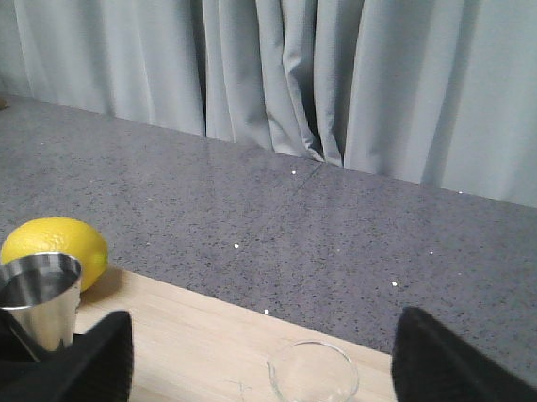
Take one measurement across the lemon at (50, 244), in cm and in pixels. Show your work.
Real size ≈ 7.7 cm
Edges: (12, 231), (106, 264)
Size in pixels = sqrt((106 - 12)^2 + (264 - 231)^2) = 100 px
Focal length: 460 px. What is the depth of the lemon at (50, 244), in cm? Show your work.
Depth = focal length * real size / size in pixels = 460 * 7.7 / 100 = 35.4 cm
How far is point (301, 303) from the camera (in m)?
0.411
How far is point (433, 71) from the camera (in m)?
0.557
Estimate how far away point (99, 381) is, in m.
0.090
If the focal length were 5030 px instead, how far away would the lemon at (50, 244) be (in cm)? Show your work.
Depth = focal length * real size / size in pixels = 5030 * 7.7 / 100 = 387.3 cm
